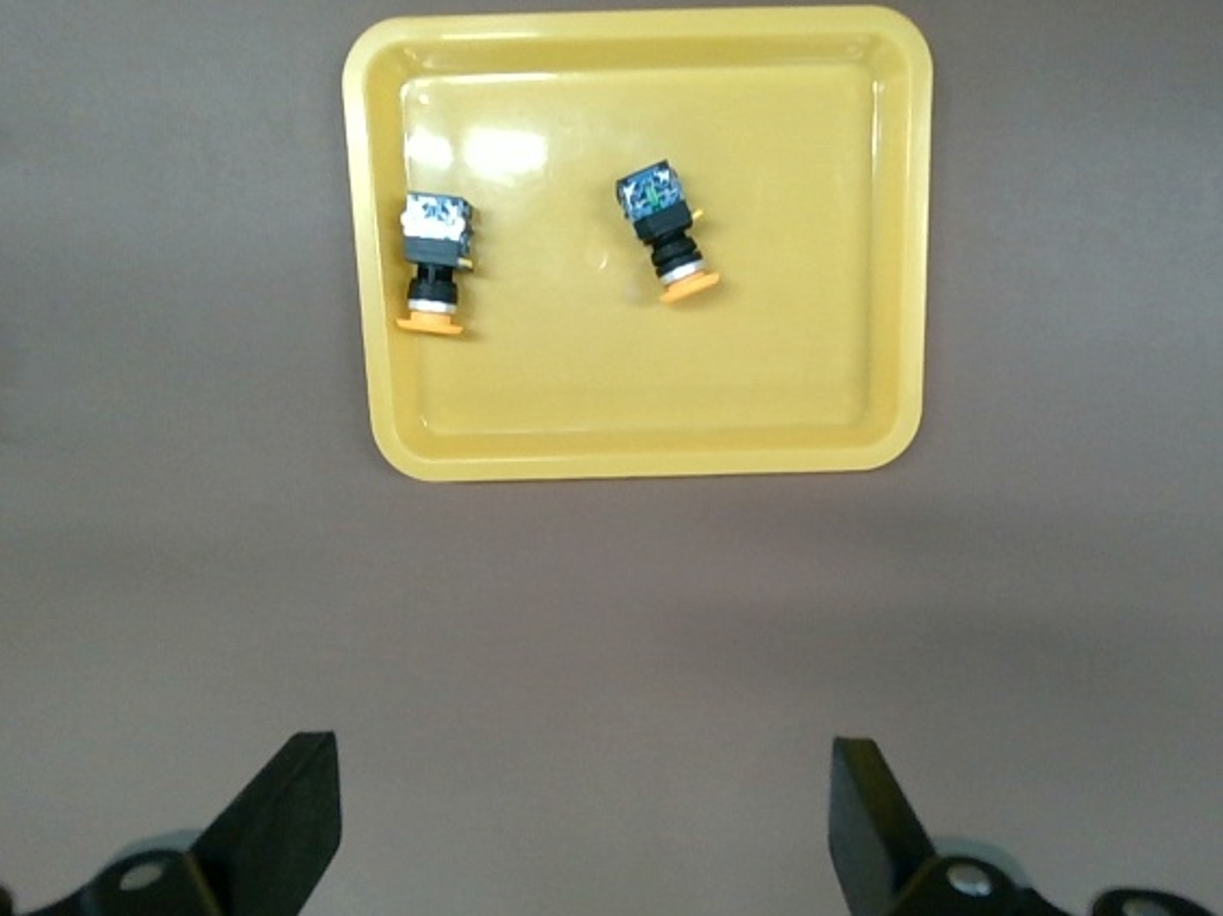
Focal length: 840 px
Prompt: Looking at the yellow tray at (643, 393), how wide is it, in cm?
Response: about 33.5 centimeters

